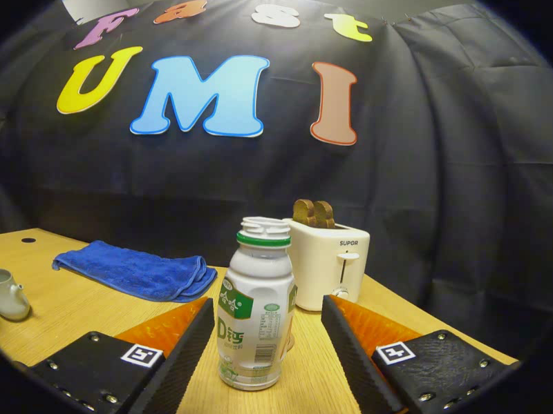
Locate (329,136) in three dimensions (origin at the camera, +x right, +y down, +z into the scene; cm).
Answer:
(13.8, -20.7, 52.9)

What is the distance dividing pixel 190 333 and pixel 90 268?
39.6 centimetres

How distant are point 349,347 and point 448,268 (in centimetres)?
58.0

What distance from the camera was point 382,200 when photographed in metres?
0.559

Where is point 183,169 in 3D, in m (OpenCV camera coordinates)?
(-0.218, -0.101, 0.477)

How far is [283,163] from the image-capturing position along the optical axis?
515 millimetres

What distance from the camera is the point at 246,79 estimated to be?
476mm

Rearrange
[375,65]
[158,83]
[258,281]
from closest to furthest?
1. [258,281]
2. [158,83]
3. [375,65]

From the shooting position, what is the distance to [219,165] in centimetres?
48.9

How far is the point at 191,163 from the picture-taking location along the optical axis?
478mm

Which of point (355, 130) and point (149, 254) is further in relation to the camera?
point (355, 130)

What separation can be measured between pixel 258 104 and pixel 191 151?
209mm

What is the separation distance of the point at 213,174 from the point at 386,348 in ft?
1.609

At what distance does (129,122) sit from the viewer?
1.432 feet

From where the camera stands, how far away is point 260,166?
50.5 cm

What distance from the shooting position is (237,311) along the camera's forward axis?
135 mm

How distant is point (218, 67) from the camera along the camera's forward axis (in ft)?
1.518

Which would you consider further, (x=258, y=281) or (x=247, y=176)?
(x=247, y=176)

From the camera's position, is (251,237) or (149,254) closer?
(251,237)

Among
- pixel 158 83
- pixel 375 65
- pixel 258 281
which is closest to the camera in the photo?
pixel 258 281

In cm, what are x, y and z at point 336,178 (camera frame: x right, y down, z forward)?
(15.6, -8.3, 54.5)

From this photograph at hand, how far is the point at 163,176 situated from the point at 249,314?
1.487 ft

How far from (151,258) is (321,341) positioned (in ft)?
1.370
